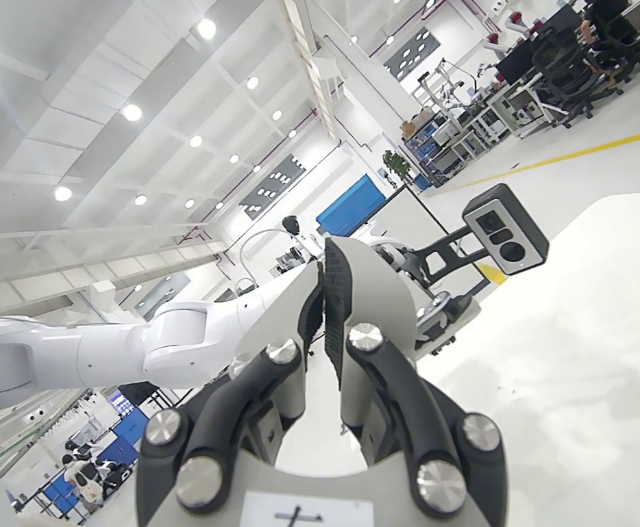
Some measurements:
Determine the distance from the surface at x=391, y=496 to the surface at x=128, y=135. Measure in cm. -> Approximately 554.3 cm
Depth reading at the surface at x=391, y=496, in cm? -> Approximately 6.2 cm
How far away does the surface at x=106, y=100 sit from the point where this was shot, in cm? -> Approximately 351.6 cm
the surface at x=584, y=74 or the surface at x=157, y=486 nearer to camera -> The surface at x=157, y=486
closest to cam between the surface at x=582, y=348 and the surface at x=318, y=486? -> The surface at x=318, y=486
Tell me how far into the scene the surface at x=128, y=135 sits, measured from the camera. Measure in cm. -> Approximately 450.1 cm
